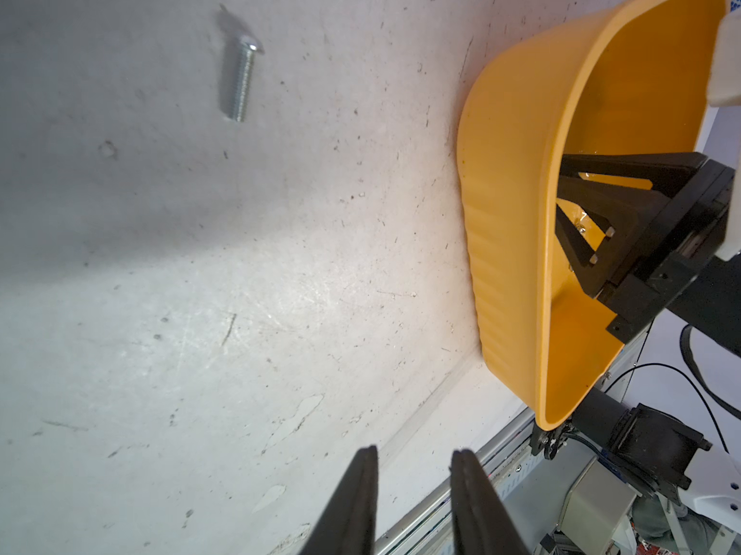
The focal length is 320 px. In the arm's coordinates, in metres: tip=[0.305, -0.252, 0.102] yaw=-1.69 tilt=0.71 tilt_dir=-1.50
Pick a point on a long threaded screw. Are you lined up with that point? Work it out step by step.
Long threaded screw: at (249, 46)
Where the gripper would land if it went straight down: (305, 346)
Offset right in the image ~ -0.012 m
Offset up in the image ~ 0.109 m
Image right, in the arm's axes = (cos(yaw), sin(yaw)) = (cos(-1.69), sin(-1.69)) = (-0.119, -0.993)
Image up, in the arm's axes = (-sin(yaw), cos(yaw)) = (0.993, -0.119)
Move = offset right * image right + offset up * image up = -0.012 * (-0.119, -0.993) + 0.109 * (0.993, -0.119) = (0.110, -0.001) m
Target = tip + move = (0.305, -0.252) + (0.110, -0.001) = (0.415, -0.253) m
Distance to move = sqrt(0.110**2 + (-0.001)**2) = 0.110 m
Lined up (within 0.02 m)? 0.110 >= 0.02, so no
